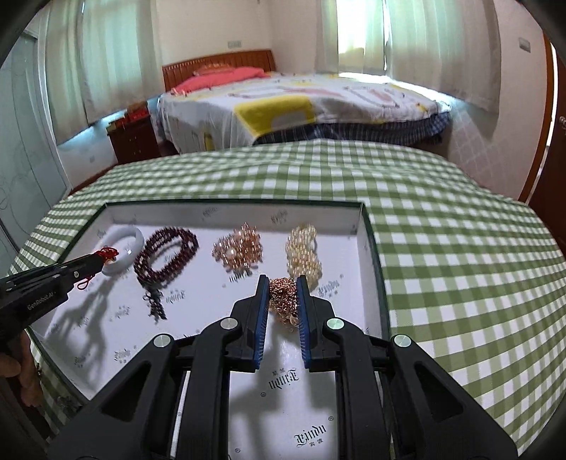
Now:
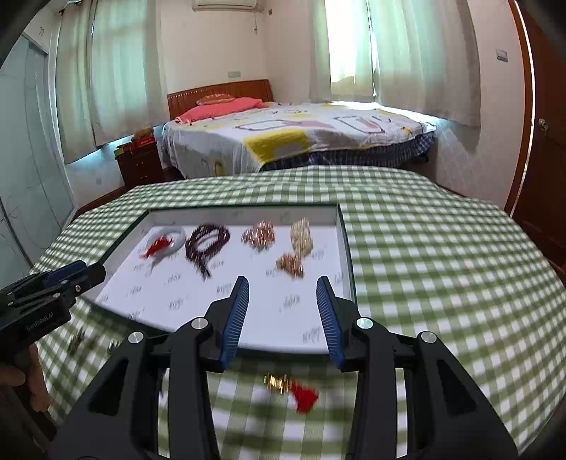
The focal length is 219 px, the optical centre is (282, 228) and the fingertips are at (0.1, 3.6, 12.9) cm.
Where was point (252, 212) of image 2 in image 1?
[233, 210]
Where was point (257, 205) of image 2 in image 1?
[240, 200]
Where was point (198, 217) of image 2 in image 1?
[163, 214]
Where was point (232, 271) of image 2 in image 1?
[195, 310]
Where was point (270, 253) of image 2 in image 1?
[252, 278]
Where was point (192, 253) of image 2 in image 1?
[146, 272]
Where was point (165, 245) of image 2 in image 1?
[111, 258]
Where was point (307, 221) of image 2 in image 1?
[313, 227]
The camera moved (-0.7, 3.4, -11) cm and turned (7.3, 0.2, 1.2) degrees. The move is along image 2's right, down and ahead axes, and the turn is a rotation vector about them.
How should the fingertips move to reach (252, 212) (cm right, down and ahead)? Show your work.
Match in image 1: (233, 210)
Lens distortion: small
With the camera's turn undone = (233, 210) rotated by (-7.3, -0.2, -1.2) degrees = (232, 239)
Parallax in y = 239 − 212 = 27 px
Pixels from centre = 239 − 228 = 11 px
Depth = (focal length × move down − pixels from centre × move ahead) ÷ parallax = (219 × 3.4 − 11 × (-11)) ÷ 27 = (744.6 − (-121)) ÷ 27 = 865.6 ÷ 27 = 32.1 cm
Right of the camera = (x − centre x) × depth ÷ focal length = (252 − 282) × 32.1 ÷ 219 = -4.4 cm
Down from the camera = (y − centre y) × depth ÷ focal length = (212 − 228) × 32.1 ÷ 219 = -2.3 cm
Offset = (right, down, depth) − fingertips = (-4.4, -2.3, 32.1) − (0.1, 3.6, 12.9) = (-4.5, -5.9, 19.2) cm
Is that point where the fingertips would close? no
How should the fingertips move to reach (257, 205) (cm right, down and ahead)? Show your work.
Match in image 1: (240, 200)
Lens distortion: small
With the camera's turn undone = (240, 200) rotated by (-7.3, -0.2, -1.2) degrees = (239, 229)
Parallax in y = 229 − 205 = 24 px
Pixels from centre = 229 − 228 = 1 px
Depth = (focal length × move down − pixels from centre × move ahead) ÷ parallax = (219 × 3.4 − 1 × (-11)) ÷ 24 = (744.6 − (-11)) ÷ 24 = 755.6 ÷ 24 = 31.5 cm
Right of the camera = (x − centre x) × depth ÷ focal length = (257 − 282) × 31.5 ÷ 219 = -3.6 cm
Down from the camera = (y − centre y) × depth ÷ focal length = (205 − 228) × 31.5 ÷ 219 = -3.3 cm
Offset = (right, down, depth) − fingertips = (-3.6, -3.3, 31.5) − (0.1, 3.6, 12.9) = (-3.7, -6.9, 18.6) cm
Is that point where the fingertips would close? no
